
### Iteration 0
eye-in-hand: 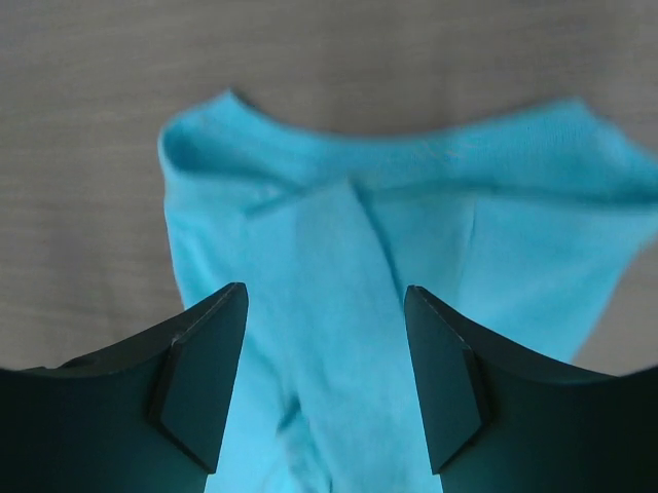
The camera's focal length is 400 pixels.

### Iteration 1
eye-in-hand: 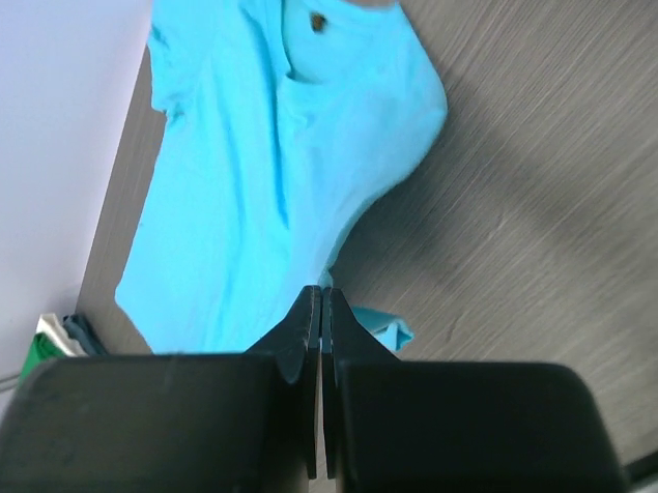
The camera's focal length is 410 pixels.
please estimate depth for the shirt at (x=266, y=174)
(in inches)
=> 17in.
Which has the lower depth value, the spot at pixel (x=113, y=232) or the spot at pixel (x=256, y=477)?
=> The spot at pixel (x=256, y=477).
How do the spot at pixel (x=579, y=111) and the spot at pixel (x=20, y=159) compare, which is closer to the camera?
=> The spot at pixel (x=579, y=111).
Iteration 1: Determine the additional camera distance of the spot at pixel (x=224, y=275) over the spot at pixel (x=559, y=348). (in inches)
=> 8in.
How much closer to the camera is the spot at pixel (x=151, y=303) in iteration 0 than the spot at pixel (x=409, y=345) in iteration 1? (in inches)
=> 5in.
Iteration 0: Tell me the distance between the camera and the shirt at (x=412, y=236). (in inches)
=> 7in.
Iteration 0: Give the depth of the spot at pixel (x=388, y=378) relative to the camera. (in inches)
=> 8in.
